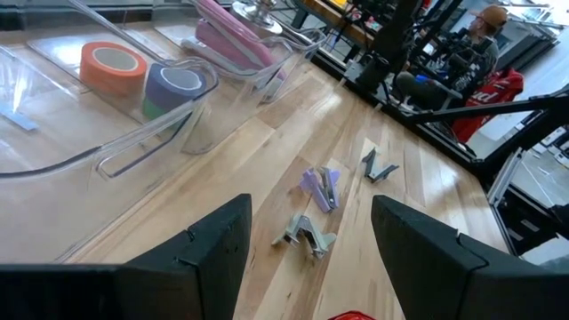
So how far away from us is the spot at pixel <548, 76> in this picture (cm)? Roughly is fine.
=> 341
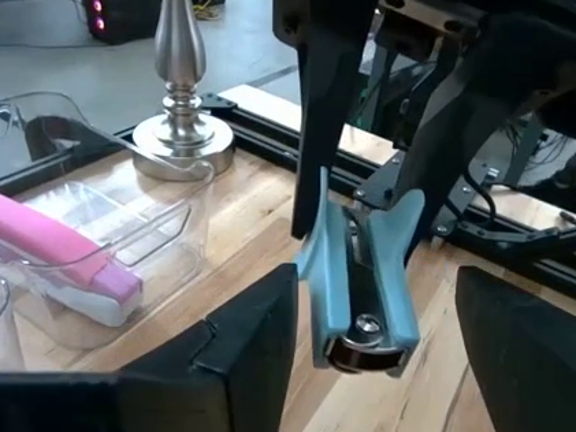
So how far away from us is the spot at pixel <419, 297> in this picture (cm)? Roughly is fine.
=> 44
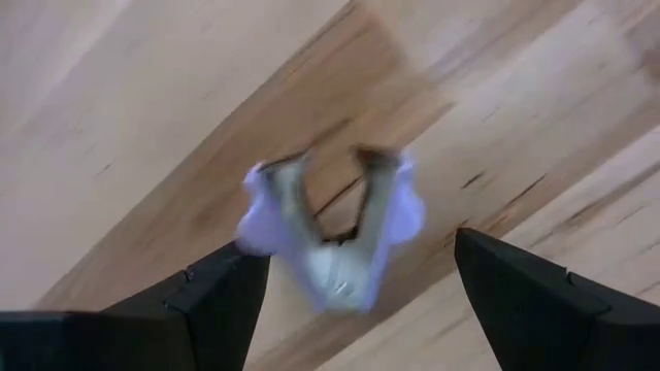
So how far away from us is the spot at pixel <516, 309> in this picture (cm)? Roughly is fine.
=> 8
